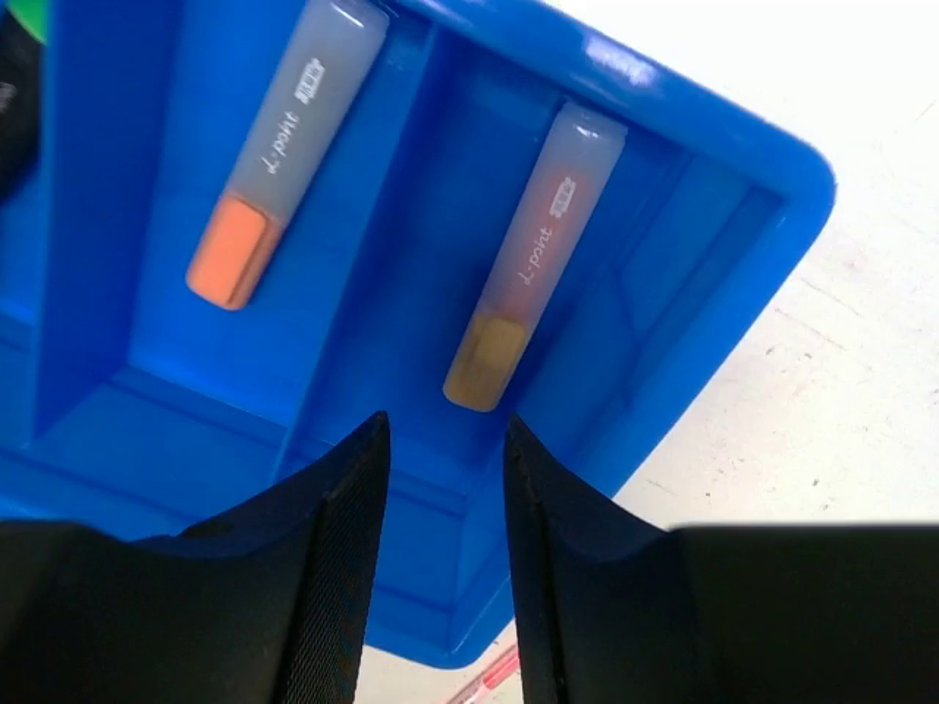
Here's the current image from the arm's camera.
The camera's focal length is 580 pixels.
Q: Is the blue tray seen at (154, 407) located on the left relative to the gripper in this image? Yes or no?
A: Yes
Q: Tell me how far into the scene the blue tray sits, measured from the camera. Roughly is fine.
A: The blue tray lies at roughly 9 inches from the camera.
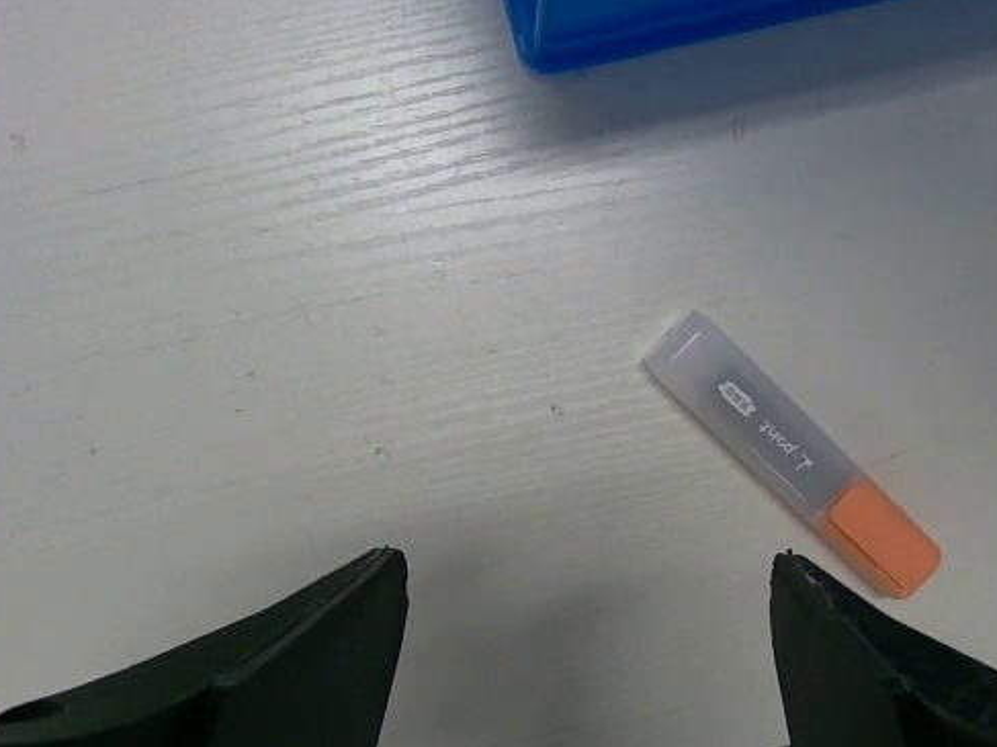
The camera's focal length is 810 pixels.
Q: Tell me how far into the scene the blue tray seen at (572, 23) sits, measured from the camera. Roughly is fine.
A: The blue tray lies at roughly 8 inches from the camera.
